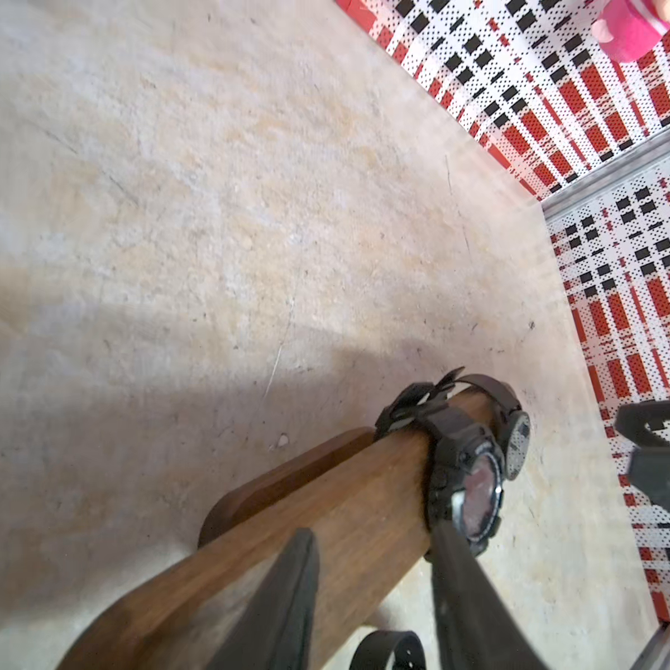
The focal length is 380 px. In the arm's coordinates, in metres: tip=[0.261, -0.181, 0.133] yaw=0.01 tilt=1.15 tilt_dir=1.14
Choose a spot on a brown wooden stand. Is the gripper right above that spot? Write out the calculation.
Brown wooden stand: at (346, 492)
Where the gripper would land: (190, 548)
Gap right in the image: about 0.020 m
Gap up in the image: about 0.016 m
Image right, in the arm's axes = (cos(yaw), sin(yaw)) = (cos(0.01), sin(0.01)) = (1.000, 0.010)
Image up, in the arm's axes = (-sin(yaw), cos(yaw)) = (-0.010, 1.000)
Move = gap right * image right + gap up * image up = 0.020 * (1.000, 0.010) + 0.016 * (-0.010, 1.000) = (0.020, 0.016) m
Target = tip + move = (0.261, -0.181) + (0.020, 0.016) = (0.281, -0.165) m
Distance to move = sqrt(0.020^2 + 0.016^2) = 0.026 m
Lined up (within 0.02 m)? 0.026 >= 0.02, so no
